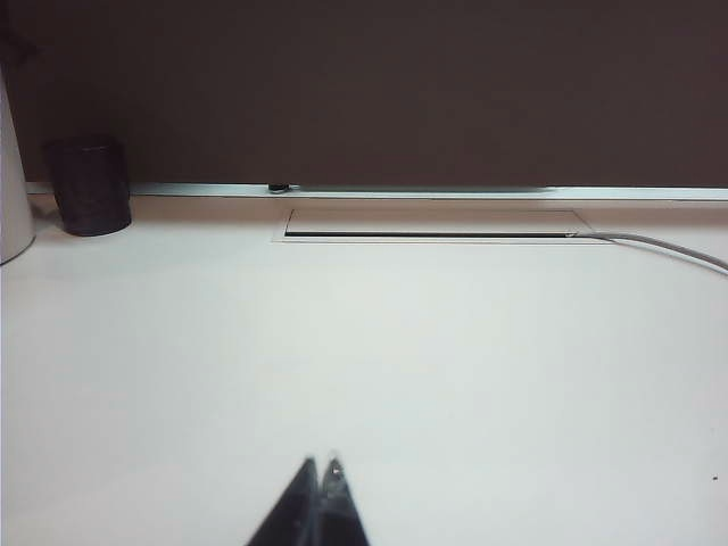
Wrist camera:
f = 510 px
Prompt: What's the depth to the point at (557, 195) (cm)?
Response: about 75.9 centimeters

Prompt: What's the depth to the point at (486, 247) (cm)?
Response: about 59.1 centimeters

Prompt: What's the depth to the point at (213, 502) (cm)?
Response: about 28.2 centimeters

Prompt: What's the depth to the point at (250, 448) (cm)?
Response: about 31.6 centimeters

